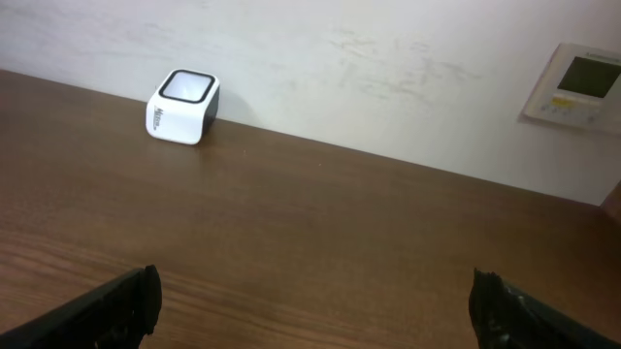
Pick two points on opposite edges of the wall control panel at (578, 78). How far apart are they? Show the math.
Actual size ≈ 13.3 cm
Edges: (571, 125), (584, 47)
Apparent size = √((584 - 571)² + (125 - 47)²) = 79 px
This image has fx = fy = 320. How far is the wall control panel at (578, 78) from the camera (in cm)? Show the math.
Depth = focal length × actual size / apparent size = 320 × 13.3 / 79 = 53.9 cm
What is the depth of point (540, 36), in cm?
50.5
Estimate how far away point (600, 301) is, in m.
0.38
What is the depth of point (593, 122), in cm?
55.3
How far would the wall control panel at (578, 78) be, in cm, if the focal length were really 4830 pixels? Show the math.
Depth = focal length × actual size / apparent size = 4830 × 13.3 / 79 = 813.2 cm
